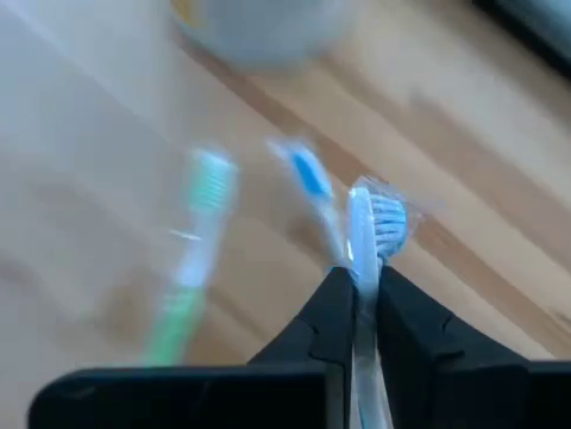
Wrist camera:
Q1. Guess how far the spot at (37, 94) is from the lens. (Unit: millimetres) Answer in JSON.
A1. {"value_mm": 193}

Q2. From where this photo was taken, how far away is the spot at (405, 207), in millimetres? Answer in JSON.
A2. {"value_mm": 187}

Q3. I want to know how far the spot at (195, 116) is from the camera. (Unit: millimetres) Answer in JSON.
A3. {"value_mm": 192}

Q4. Is the spot at (106, 273) more than 100 millimeters from where the picture was taken? Answer in JSON.
A4. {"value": true}

